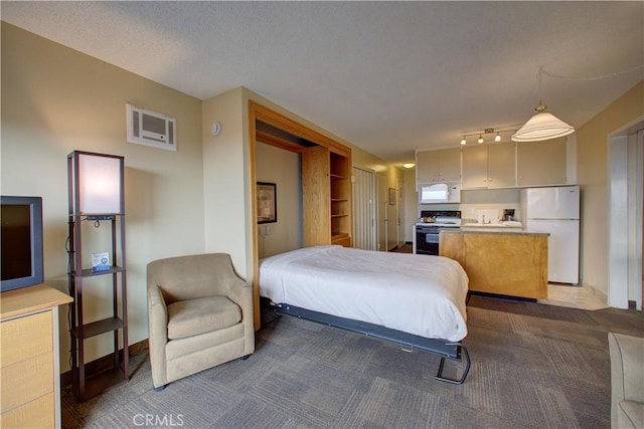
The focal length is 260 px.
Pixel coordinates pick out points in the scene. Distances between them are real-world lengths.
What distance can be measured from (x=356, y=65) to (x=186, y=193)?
2.08 metres

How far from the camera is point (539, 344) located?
7.82ft

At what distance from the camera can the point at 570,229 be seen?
4035 millimetres

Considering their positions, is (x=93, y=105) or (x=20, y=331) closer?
(x=20, y=331)

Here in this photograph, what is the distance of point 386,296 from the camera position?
2066mm

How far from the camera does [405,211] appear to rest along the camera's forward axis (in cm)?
809

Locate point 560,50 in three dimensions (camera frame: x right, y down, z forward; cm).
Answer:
(186, -128, 202)

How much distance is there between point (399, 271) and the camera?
240 centimetres

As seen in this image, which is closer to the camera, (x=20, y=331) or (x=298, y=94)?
(x=20, y=331)

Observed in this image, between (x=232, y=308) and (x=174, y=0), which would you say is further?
(x=232, y=308)

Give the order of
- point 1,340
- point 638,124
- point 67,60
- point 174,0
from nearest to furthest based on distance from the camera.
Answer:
point 1,340
point 174,0
point 67,60
point 638,124

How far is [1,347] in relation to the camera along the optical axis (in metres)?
1.26

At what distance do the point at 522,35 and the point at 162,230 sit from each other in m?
3.37

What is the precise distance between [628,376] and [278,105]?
10.9 ft

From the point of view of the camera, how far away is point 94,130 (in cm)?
210

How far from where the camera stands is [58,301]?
1.43 metres

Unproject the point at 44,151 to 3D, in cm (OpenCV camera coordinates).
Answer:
(-198, -45, 186)

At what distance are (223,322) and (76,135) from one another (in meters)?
1.85

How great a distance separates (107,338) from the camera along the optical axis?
7.08ft

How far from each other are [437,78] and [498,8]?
2.85 feet

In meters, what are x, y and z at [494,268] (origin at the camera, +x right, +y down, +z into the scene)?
(2.31, 0.73, 3.48)

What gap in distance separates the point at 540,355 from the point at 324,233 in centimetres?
275

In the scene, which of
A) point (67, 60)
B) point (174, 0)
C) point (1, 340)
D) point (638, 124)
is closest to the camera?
point (1, 340)
